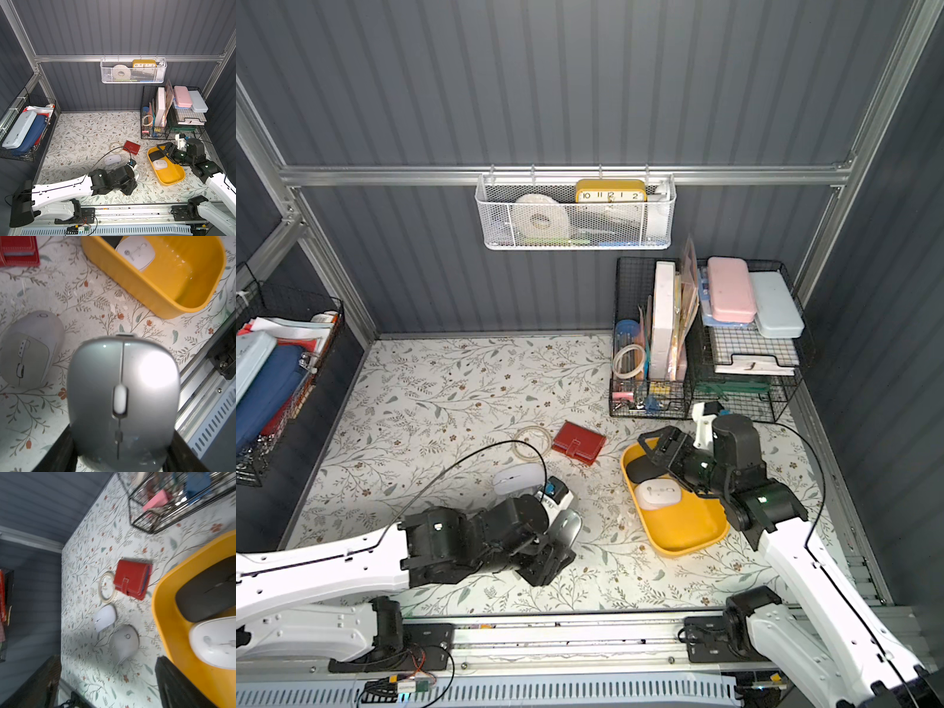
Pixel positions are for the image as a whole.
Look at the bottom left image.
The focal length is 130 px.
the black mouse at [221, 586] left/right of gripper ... right
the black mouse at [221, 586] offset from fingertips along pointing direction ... 98 millimeters
